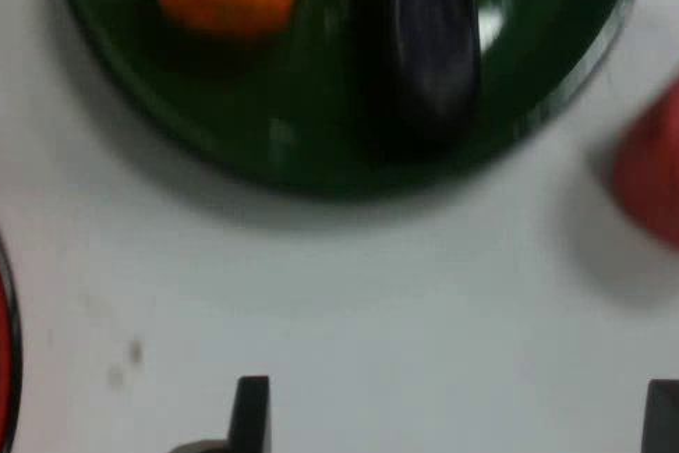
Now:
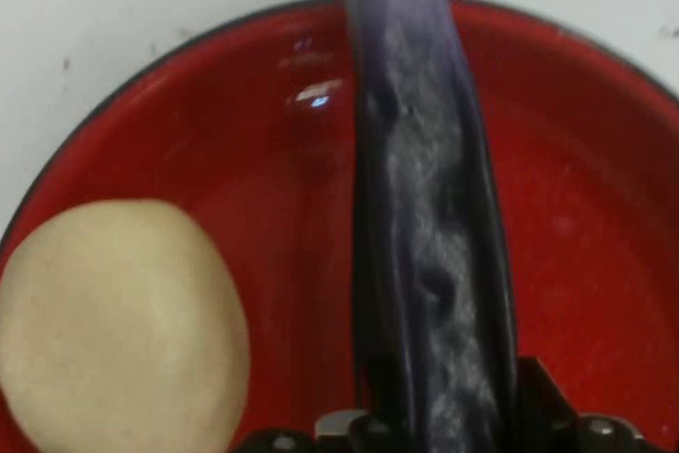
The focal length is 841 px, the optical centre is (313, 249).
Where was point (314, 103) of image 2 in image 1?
out of view
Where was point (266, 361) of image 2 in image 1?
out of view
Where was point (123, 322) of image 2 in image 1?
out of view
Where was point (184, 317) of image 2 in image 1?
out of view
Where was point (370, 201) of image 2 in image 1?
out of view
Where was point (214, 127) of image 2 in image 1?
out of view
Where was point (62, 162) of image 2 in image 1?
out of view
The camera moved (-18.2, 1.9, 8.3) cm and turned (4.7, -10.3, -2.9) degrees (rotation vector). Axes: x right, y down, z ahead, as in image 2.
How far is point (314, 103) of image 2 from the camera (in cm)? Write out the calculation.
In image 1: out of view, so can't triangulate
Depth by eye ≈ 28.5 cm
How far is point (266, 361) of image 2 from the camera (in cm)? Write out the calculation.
In image 1: out of view, so can't triangulate
Depth by eye ≈ 27.7 cm
